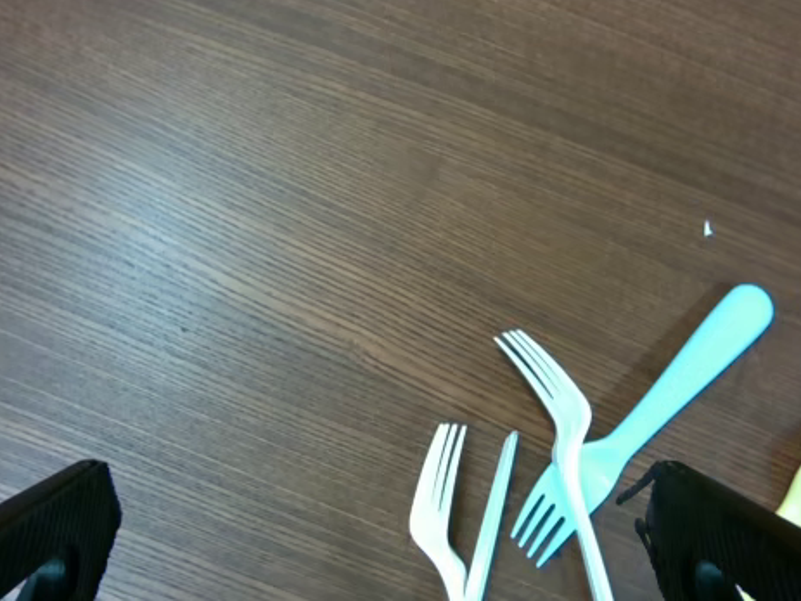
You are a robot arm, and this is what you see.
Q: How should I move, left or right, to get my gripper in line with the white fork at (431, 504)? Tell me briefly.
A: Right!
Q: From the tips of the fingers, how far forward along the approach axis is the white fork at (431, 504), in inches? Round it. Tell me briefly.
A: I'd say 4 inches.
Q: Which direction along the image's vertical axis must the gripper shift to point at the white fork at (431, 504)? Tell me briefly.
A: Down from the camera's view.
